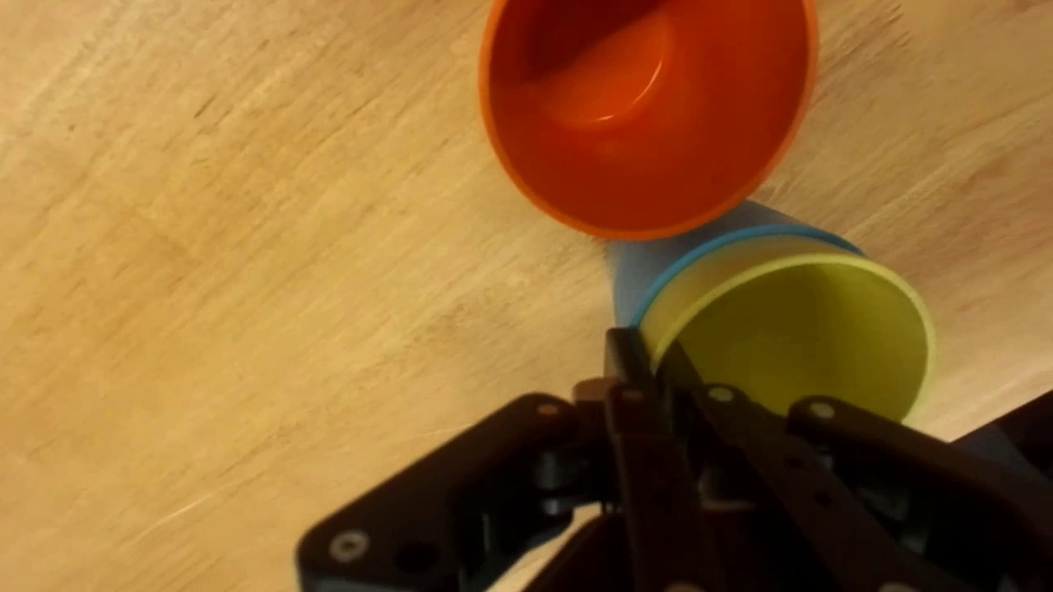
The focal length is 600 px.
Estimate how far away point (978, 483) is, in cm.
9.9
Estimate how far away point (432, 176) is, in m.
0.229
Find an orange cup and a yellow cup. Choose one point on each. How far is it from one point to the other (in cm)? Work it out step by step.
Orange cup: at (645, 93), depth ≈ 21.4 cm
Yellow cup: at (799, 323), depth ≈ 21.5 cm
Offset across the image ≈ 9.8 cm
Depth offset = 21.5 − 21.4 = 0.1 cm
Total distance = √(offset across the image² + depth offset²) = √(9.8² + 0.1²) = 9.8 cm
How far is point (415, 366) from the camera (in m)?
0.269
